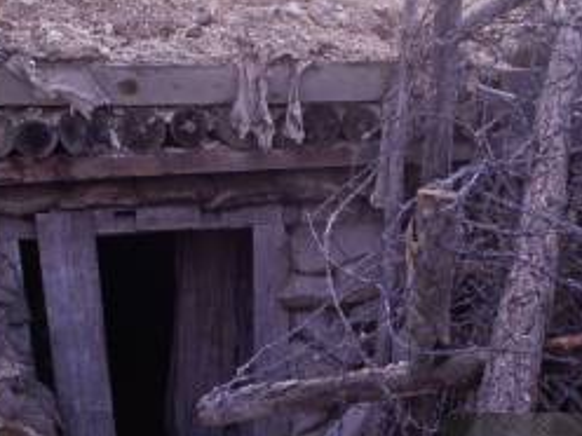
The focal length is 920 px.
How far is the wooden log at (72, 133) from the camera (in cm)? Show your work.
Edge pixels: (74, 110), (74, 156)
Physical size ≈ 23.5 cm
Apparent size = 156 - 110 = 46 px
Distance = focal length · physical size / apparent size = 920 · 23.5 / 46 = 470.0 cm
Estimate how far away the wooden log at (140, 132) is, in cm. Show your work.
Edge pixels: (118, 130), (167, 130)
Physical size ≈ 25.5 cm
Apparent size = 167 - 118 = 49 px
Distance = focal length · physical size / apparent size = 920 · 25.5 / 49 = 478.8 cm
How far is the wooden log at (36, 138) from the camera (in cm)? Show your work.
Edge pixels: (14, 138), (57, 138)
Physical size ≈ 22.1 cm
Apparent size = 57 - 14 = 43 px
Distance = focal length · physical size / apparent size = 920 · 22.1 / 43 = 472.8 cm
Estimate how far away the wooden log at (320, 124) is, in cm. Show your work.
Edge pixels: (322, 104), (322, 143)
Physical size ≈ 21.6 cm
Apparent size = 143 - 104 = 39 px
Distance = focal length · physical size / apparent size = 920 · 21.6 / 39 = 509.5 cm
